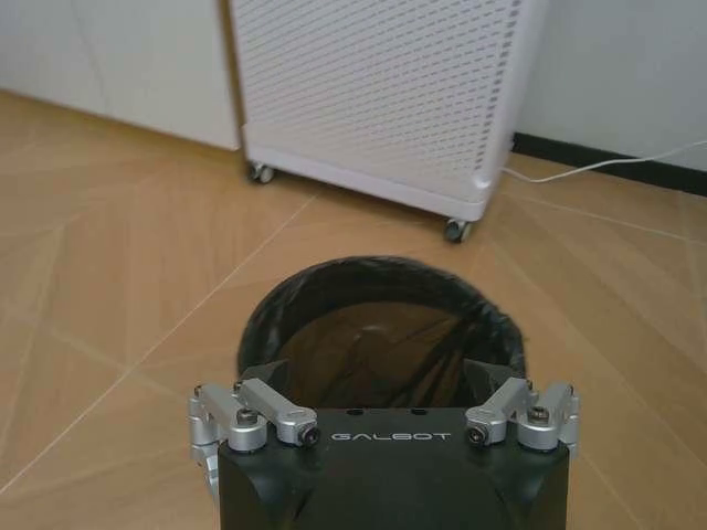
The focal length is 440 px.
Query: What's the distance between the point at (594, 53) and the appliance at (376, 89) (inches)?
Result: 23.6 in
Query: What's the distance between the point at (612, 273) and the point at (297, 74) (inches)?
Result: 28.6 in
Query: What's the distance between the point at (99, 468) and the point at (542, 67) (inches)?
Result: 47.8 in
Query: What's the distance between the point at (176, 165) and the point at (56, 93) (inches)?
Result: 15.9 in
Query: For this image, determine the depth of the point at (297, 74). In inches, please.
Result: 33.1 in
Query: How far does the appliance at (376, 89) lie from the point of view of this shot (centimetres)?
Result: 79.0 cm
